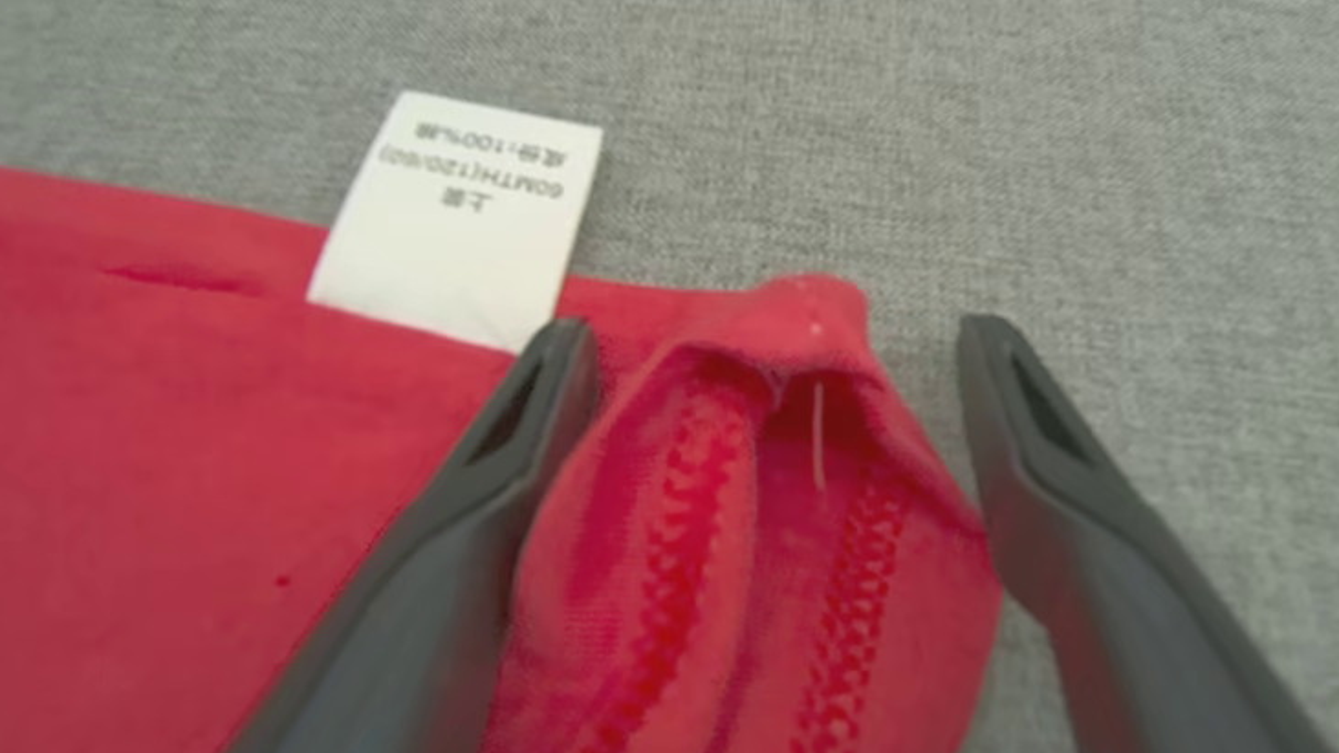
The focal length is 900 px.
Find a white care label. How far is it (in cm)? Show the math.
Location: (462, 218)
Edge pixels: (348, 188), (573, 245)
Apparent span = √((573 - 348)² + (245 - 188)²) = 232 px
Physical span ≈ 2.8 cm
Distance = focal length · physical span / apparent span = 900 · 2.8 / 232 = 10.9 cm
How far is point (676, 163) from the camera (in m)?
0.123
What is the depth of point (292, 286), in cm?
10.5
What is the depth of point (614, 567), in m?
0.083
